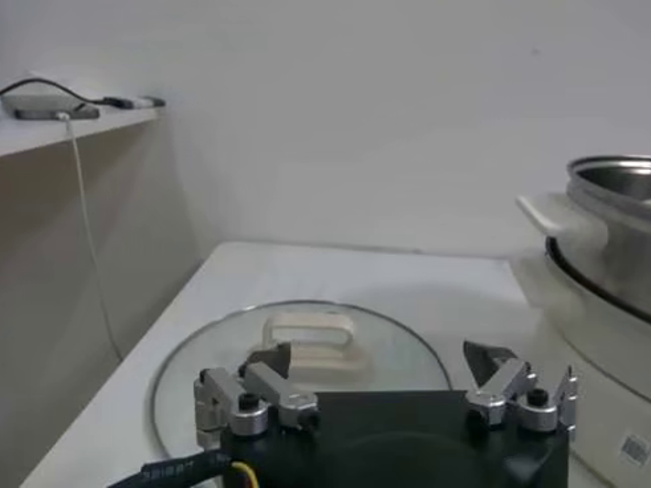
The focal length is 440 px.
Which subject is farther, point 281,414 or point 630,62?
point 630,62

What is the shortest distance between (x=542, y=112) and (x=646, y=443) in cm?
49.8

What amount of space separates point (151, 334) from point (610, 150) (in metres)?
0.694

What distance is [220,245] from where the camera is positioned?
2.400 feet

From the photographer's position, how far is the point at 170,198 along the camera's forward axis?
2.453 ft

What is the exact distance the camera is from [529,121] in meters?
0.639

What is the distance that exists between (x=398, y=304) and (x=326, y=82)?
0.344 meters

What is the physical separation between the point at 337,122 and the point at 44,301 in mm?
634

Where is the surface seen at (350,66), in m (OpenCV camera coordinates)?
(0.038, -0.261, 0.643)

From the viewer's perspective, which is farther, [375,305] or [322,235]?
[322,235]

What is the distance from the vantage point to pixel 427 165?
68.2cm

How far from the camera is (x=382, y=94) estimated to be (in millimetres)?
652

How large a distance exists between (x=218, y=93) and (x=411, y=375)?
0.504 m

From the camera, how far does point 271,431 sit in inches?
6.21

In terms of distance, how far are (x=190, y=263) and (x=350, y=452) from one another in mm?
691

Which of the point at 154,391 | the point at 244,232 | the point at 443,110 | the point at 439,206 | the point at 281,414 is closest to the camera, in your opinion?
the point at 281,414

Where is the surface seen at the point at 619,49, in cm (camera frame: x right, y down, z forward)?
(41.9, -27.7, 58.8)

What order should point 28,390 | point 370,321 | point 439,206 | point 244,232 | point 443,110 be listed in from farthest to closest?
point 28,390 > point 244,232 > point 439,206 > point 443,110 > point 370,321

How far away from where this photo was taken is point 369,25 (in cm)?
62.0

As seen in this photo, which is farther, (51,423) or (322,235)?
(51,423)

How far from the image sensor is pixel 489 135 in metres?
0.655

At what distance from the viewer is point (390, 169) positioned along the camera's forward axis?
2.266 ft

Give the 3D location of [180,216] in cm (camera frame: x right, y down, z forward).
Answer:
(-24.4, -4.6, 75.8)
